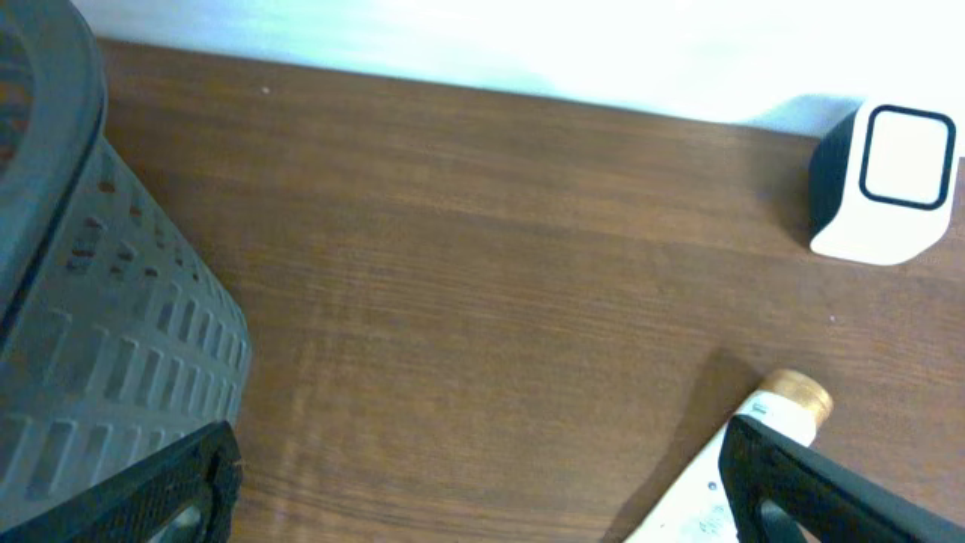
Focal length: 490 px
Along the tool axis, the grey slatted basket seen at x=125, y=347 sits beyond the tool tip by 11.3 centimetres.
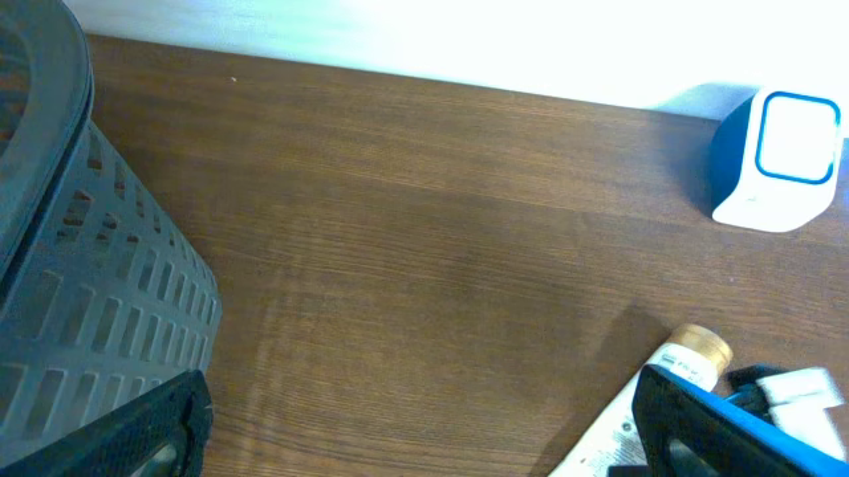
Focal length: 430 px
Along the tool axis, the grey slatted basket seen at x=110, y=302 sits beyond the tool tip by 11.3 centimetres.
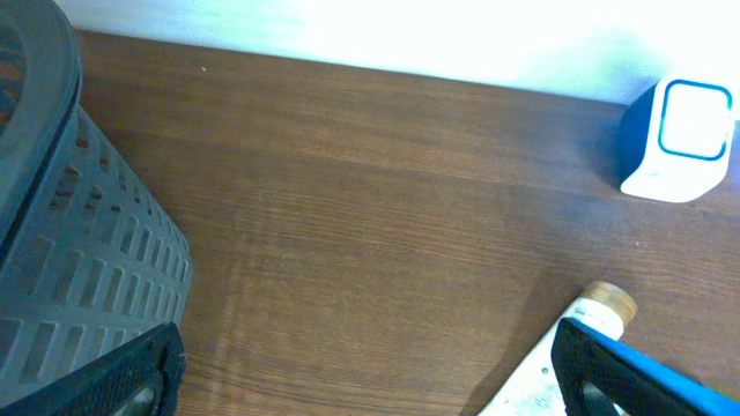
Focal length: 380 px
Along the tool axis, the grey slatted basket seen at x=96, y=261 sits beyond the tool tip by 11.4 centimetres.
